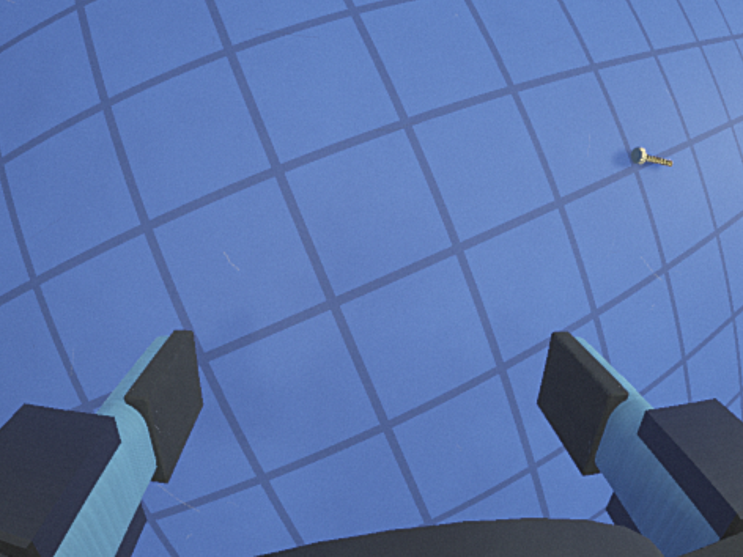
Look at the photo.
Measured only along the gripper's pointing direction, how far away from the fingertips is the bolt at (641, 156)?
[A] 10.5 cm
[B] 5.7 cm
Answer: A
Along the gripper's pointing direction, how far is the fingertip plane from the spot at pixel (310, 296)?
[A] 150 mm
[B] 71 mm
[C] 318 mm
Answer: B
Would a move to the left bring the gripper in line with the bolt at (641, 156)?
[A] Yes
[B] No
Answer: B
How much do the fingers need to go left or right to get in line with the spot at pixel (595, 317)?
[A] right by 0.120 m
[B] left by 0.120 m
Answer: A
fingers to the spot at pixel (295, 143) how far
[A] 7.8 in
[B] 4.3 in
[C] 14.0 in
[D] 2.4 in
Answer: B
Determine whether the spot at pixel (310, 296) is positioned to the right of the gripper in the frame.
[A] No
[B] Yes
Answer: A
